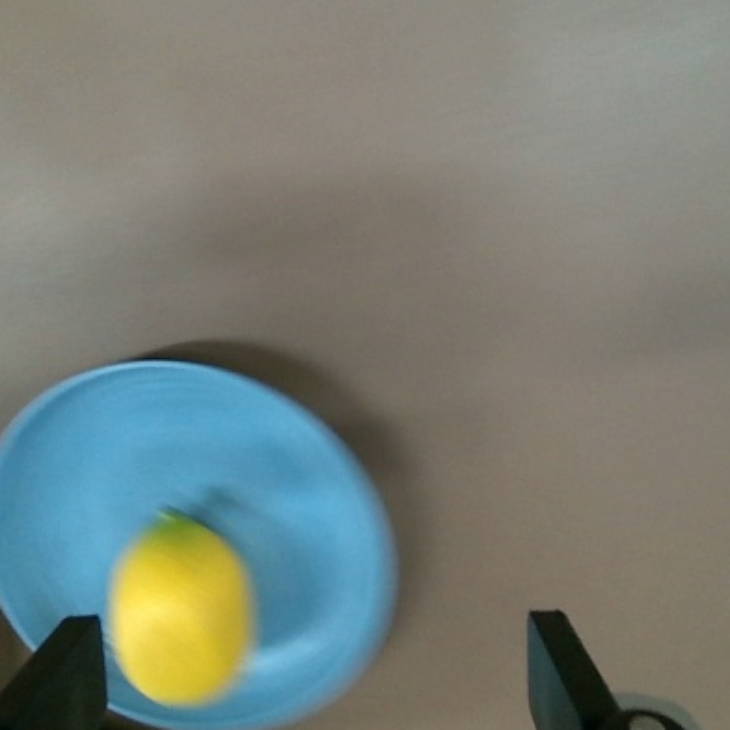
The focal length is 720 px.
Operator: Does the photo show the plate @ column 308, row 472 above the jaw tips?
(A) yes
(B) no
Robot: (A) yes
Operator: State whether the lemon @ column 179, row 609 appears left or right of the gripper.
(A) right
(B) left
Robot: (B) left
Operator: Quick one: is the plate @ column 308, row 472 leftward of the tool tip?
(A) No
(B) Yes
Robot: (B) Yes
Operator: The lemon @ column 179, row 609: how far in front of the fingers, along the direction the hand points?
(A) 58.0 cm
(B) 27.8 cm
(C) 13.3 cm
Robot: (C) 13.3 cm
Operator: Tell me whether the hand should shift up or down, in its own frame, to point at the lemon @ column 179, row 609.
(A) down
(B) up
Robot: (A) down
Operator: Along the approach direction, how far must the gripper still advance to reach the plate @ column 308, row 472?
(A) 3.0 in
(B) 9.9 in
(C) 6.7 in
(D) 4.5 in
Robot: (C) 6.7 in
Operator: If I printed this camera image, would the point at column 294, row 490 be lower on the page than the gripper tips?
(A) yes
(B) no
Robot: (B) no
